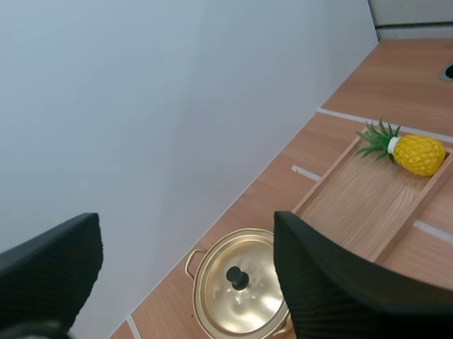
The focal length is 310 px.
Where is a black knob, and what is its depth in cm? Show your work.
Pixel: (239, 279)
Edges: (229, 269), (245, 286)
Span in the image = sqrt((245 - 229)**2 + (286 - 269)**2) = 23 px
Real span ~ 3.3 cm
Distance = focal length * real span / span in the image = 310 * 3.3 / 23 = 44.5 cm
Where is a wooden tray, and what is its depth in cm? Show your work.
Pixel: (366, 201)
Edges: (341, 155), (419, 214)
Span in the image = sqrt((419 - 341)**2 + (214 - 155)**2) = 98 px
Real span ~ 16.4 cm
Distance = focal length * real span / span in the image = 310 * 16.4 / 98 = 51.9 cm
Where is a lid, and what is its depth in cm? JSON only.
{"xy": [239, 303], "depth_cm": 42.5}
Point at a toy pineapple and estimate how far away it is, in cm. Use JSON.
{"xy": [420, 154], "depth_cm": 44.7}
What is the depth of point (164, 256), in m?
0.612
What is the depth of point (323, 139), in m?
0.655
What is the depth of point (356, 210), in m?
0.498
